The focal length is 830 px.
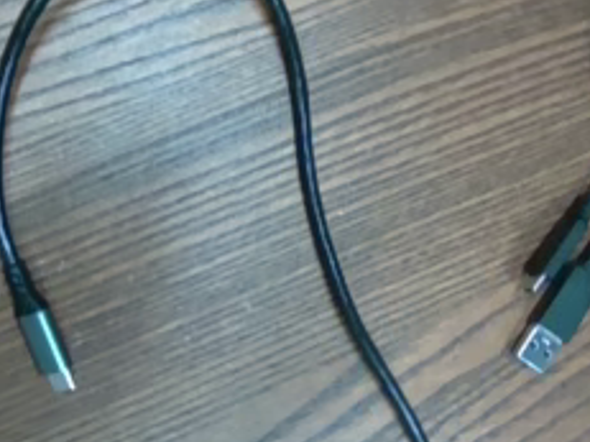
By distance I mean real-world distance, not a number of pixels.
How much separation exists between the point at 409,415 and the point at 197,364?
0.242 ft

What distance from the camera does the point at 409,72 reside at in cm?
27.7

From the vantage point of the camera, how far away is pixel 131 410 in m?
0.26

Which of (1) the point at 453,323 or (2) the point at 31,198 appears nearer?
(2) the point at 31,198

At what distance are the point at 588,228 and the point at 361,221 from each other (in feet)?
0.27

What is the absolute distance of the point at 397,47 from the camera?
0.28m

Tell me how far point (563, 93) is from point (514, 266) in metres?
0.06

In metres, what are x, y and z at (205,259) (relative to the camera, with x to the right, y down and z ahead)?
(-0.029, 0.012, 0.265)

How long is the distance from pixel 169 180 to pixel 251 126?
0.103 ft

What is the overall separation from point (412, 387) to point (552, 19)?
5.24 inches

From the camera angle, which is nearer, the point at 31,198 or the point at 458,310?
the point at 31,198

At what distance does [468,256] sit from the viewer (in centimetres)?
28.5

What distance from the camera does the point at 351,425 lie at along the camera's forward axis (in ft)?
0.91

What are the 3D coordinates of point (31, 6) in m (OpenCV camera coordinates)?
(-0.080, -0.065, 0.246)

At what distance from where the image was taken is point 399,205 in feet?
0.91

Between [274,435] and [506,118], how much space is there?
131 mm

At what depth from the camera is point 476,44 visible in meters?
0.28

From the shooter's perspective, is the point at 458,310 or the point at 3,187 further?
the point at 458,310

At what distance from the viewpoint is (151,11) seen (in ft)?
0.84

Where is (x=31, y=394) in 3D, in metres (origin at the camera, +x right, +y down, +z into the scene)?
(-0.083, 0.054, 0.254)

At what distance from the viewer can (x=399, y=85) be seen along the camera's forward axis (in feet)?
0.91
